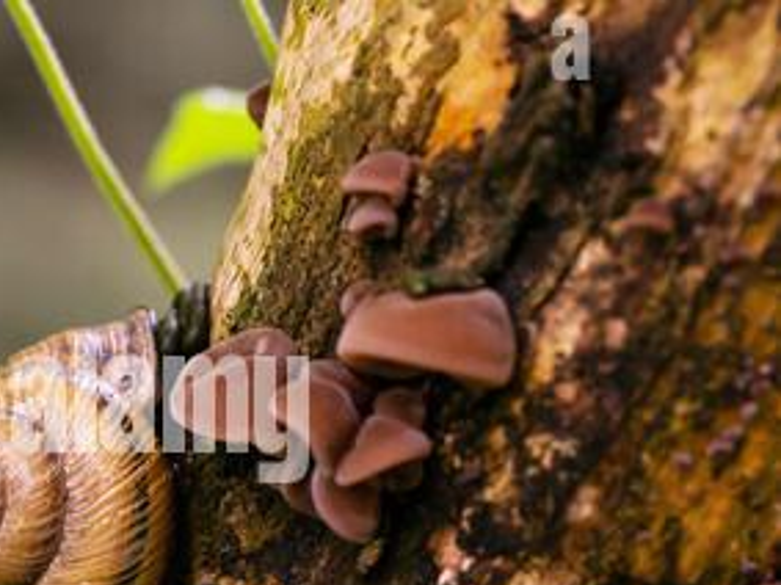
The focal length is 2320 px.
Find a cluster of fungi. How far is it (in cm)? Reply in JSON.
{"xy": [360, 373], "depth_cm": 23.0}
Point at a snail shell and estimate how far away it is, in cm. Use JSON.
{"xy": [53, 500], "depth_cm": 25.7}
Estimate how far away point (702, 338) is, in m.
0.22
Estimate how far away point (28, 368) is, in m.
0.26
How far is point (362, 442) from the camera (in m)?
0.23
